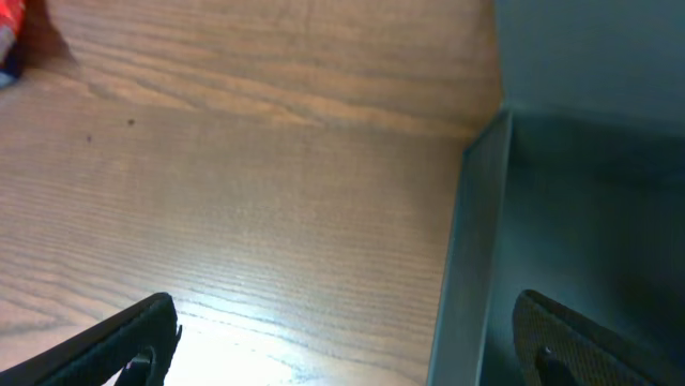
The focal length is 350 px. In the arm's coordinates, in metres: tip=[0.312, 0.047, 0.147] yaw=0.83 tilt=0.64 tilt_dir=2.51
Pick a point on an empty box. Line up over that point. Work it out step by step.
Empty box: pixel (599, 214)
Where the gripper would land: (358, 284)
Gap right in the picture ≈ 0.171 m
Gap up in the picture ≈ 0.050 m
Picture right, in the arm's axes = (cos(yaw), sin(yaw)) = (cos(0.83), sin(0.83)) = (0.675, 0.738)
Picture up, in the arm's axes = (-sin(yaw), cos(yaw)) = (-0.738, 0.675)
Move = gap right × picture right + gap up × picture up = 0.171 × (0.675, 0.738) + 0.050 × (-0.738, 0.675) = (0.079, 0.160) m
Target = tip + move = (0.312, 0.047) + (0.079, 0.160) = (0.391, 0.207) m
Distance to move = √(0.079² + 0.160²) = 0.178 m
Lined up before moving (within 0.02 m)? 0.178 ≥ 0.02, so no
